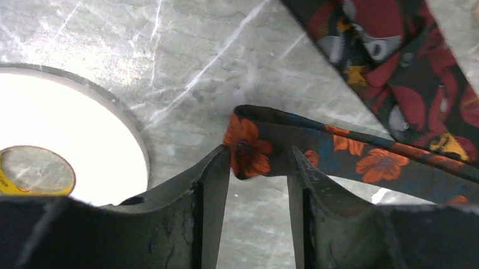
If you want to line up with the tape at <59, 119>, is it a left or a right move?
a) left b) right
a
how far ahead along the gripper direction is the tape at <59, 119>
1.0 cm
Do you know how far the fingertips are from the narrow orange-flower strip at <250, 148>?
1.1 cm
